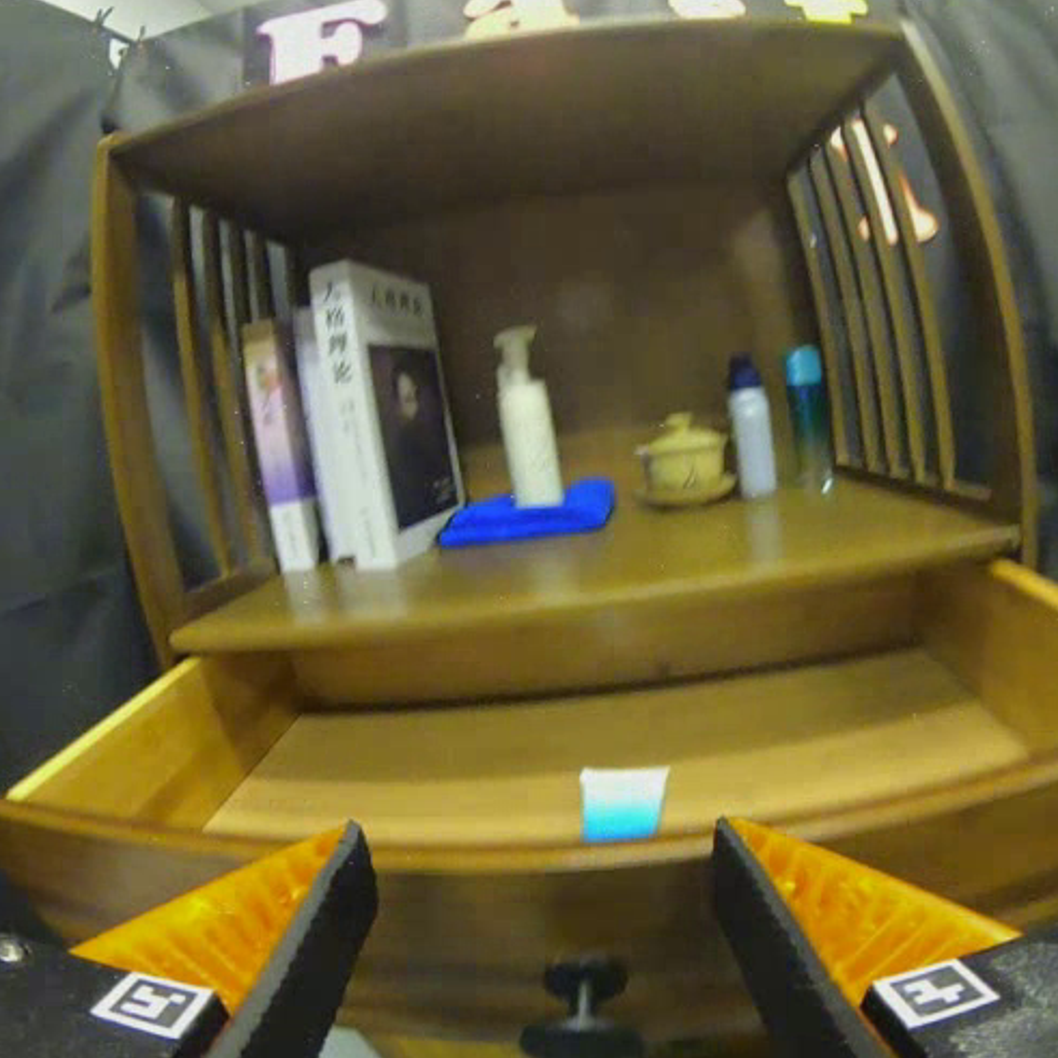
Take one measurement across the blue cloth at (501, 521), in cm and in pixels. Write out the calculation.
Real size ≈ 14.9 cm
Edges: (438, 534), (614, 499)
Size in the image = √((614 − 438)² + (534 − 499)²) = 179 px
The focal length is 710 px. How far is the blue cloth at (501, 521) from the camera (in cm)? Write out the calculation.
Distance from the camera = focal length × real size / size in the image = 710 × 14.9 / 179 = 59.1 cm
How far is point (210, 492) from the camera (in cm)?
48.8
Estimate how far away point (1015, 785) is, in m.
0.148
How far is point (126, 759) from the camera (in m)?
0.297
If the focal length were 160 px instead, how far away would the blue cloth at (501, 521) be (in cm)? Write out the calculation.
Distance from the camera = focal length × real size / size in the image = 160 × 14.9 / 179 = 13.3 cm
